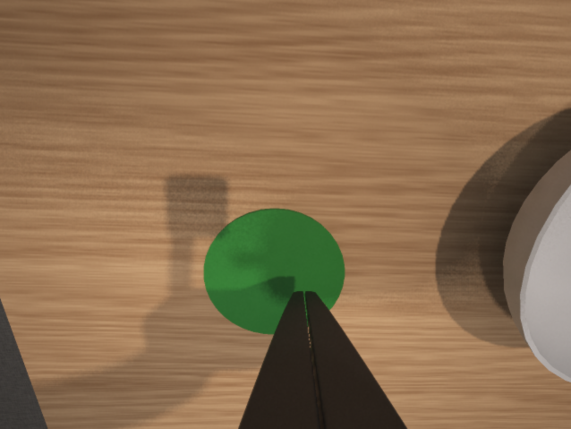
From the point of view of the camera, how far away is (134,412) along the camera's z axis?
209mm

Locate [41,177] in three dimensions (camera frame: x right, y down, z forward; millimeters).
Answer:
(-156, -24, 147)

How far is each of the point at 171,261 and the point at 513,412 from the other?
0.351m

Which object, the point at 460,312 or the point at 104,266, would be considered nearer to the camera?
the point at 104,266

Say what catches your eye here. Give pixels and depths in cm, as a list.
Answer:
- coaster [270, 266]: 16.6 cm

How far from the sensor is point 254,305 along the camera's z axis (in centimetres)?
17.5

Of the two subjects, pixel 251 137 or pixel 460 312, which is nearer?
pixel 251 137

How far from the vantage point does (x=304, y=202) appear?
15.8cm

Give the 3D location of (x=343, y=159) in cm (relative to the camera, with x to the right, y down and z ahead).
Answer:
(3.8, -3.6, 15.0)

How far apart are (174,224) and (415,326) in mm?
207

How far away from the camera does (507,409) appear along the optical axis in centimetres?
22.4

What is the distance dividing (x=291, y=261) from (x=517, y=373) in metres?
0.241

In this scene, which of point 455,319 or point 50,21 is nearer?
point 50,21

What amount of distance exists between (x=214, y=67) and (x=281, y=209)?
9.3 cm

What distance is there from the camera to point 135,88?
0.440ft

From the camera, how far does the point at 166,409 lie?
0.687 ft

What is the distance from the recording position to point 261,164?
14.9 cm

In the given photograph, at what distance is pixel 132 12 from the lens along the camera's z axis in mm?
124
